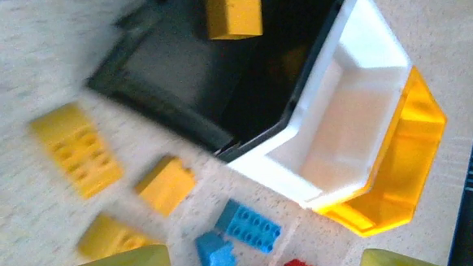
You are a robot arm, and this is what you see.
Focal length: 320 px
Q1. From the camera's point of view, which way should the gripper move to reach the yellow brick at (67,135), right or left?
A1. Left.

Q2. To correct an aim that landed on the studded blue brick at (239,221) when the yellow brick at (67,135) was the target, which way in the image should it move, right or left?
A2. Left.

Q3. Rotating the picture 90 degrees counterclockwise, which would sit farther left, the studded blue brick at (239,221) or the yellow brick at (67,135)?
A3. The yellow brick.

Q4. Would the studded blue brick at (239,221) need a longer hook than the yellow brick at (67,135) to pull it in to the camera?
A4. Yes.

